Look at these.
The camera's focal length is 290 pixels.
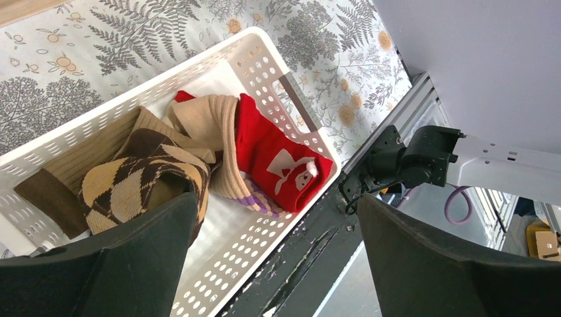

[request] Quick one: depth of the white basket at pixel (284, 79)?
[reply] The white basket at pixel (284, 79) sits about 13.4 inches away.
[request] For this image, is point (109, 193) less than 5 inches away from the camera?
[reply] no
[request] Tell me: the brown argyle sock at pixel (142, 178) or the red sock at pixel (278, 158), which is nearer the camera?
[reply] The brown argyle sock, I think.
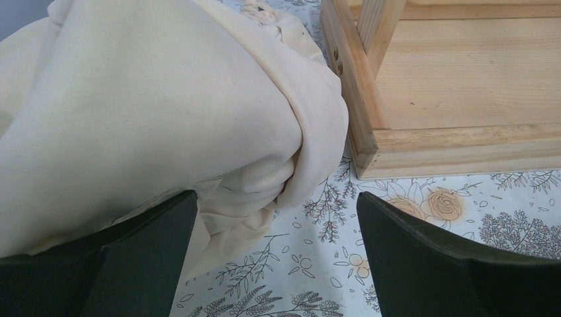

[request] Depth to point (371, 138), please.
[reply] Close to 8.1 inches.
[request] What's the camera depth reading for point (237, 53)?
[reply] Close to 4.3 inches.
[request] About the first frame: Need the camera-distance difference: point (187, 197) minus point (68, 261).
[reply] It's 2.9 inches deeper.
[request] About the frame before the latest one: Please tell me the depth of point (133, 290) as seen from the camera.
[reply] 3.4 inches or so.
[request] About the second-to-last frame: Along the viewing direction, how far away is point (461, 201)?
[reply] 28.6 inches, roughly.
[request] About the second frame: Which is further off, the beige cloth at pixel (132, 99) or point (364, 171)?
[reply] The more distant is point (364, 171).
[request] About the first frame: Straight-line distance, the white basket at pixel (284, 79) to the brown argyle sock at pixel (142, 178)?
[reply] Best guess: 7.9 inches.
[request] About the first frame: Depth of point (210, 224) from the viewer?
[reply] The camera is 14.0 inches from point (210, 224).
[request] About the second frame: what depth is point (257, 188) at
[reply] It's about 6.0 inches away.
